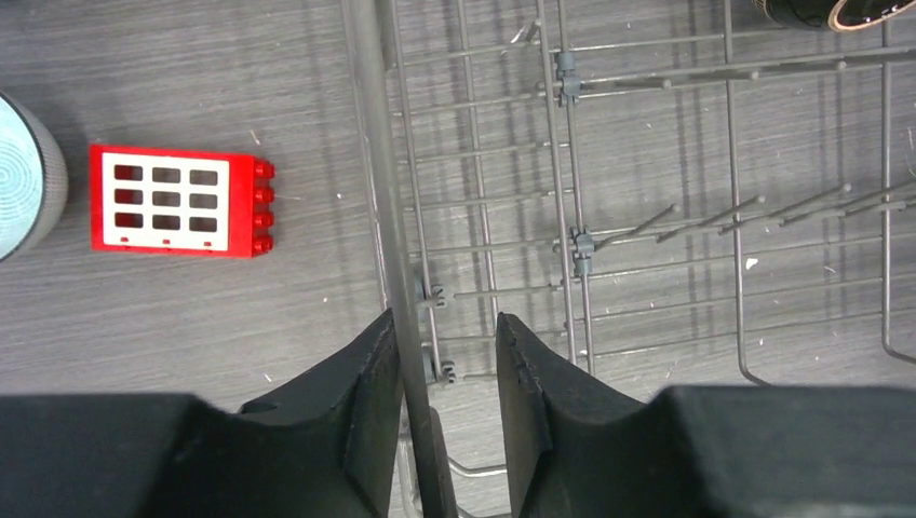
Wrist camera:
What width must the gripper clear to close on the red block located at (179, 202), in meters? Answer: 0.063 meters
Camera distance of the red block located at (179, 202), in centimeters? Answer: 28.0 centimeters
